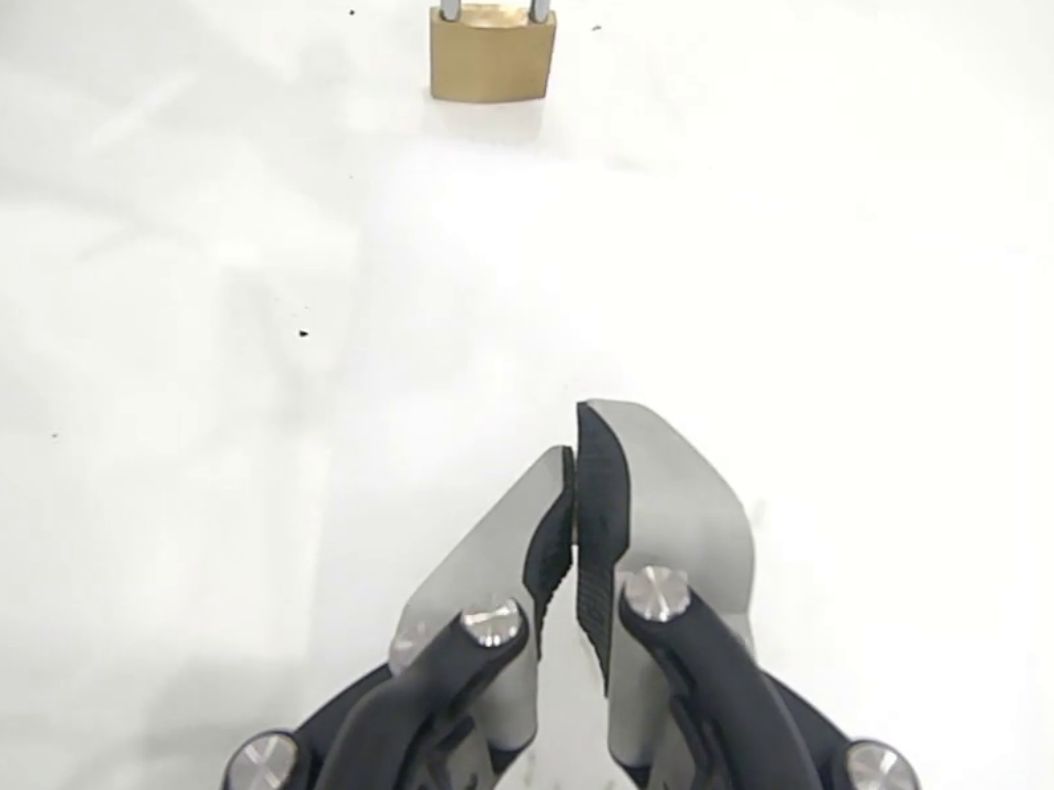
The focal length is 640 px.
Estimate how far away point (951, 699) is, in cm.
18.8
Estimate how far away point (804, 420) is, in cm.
21.6
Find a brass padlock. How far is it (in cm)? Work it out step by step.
Position in the image: (488, 52)
Opposite edges: (432, 9), (550, 9)
Apparent span = 550 − 432 = 118 px
True span ≈ 4.1 cm
Depth = focal length × true span ÷ apparent span = 640 × 4.1 ÷ 118 = 22.2 cm
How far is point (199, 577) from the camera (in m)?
0.169
